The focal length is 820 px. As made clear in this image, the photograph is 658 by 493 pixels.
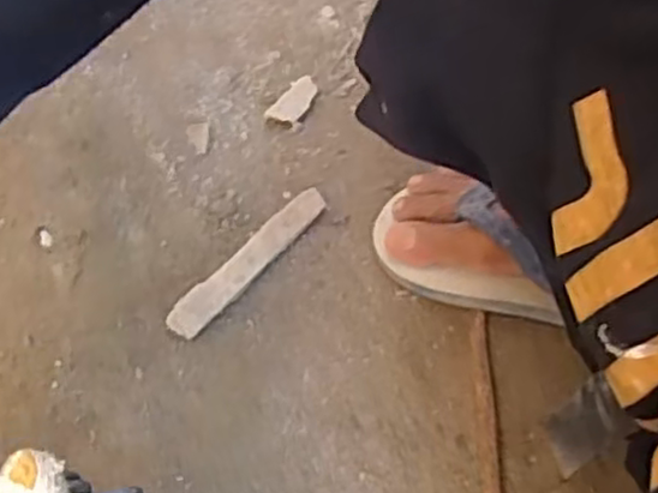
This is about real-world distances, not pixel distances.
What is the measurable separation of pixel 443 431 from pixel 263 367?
121 mm

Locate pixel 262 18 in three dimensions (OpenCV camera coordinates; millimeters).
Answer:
(-55, -183, 657)

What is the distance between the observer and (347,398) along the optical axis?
1.733ft

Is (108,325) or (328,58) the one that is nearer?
(108,325)

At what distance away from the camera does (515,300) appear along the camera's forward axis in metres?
0.546

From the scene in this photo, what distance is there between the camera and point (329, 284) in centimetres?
56.2

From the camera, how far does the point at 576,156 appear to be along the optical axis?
0.268m

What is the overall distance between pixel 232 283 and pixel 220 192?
83 mm

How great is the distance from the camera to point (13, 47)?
0.856 feet

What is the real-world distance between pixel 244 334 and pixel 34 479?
279 millimetres

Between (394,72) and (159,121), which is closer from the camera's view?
(394,72)

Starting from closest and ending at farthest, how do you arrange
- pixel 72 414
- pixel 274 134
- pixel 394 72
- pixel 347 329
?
pixel 394 72 < pixel 72 414 < pixel 347 329 < pixel 274 134

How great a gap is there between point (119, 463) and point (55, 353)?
0.278 ft

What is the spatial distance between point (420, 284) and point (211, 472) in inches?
7.16

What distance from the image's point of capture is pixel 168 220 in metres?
0.570

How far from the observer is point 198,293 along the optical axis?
0.528 metres

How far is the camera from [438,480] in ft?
1.678

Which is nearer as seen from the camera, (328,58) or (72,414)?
(72,414)

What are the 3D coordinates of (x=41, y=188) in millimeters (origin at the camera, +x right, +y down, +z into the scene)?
(-206, -42, 569)

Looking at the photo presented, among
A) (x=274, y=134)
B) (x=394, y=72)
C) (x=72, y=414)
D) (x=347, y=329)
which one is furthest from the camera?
(x=274, y=134)

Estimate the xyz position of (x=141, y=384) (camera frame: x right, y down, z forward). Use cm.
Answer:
(-12.1, 8.9, 51.5)

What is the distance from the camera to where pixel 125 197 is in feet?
1.872
